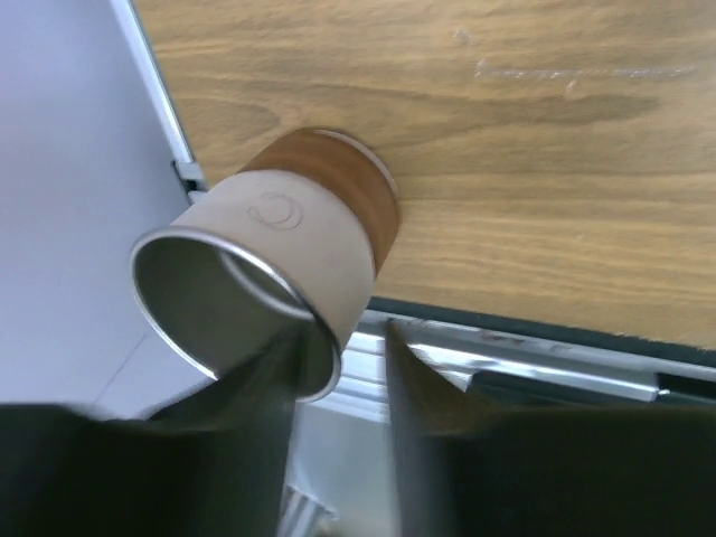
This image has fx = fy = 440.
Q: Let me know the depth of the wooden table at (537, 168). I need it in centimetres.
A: 15.8
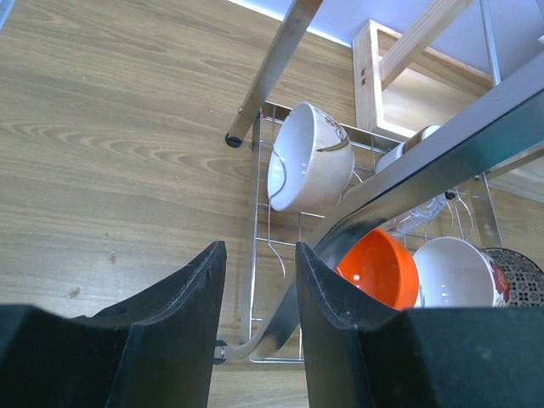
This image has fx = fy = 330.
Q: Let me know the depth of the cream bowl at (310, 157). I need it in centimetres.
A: 30.5
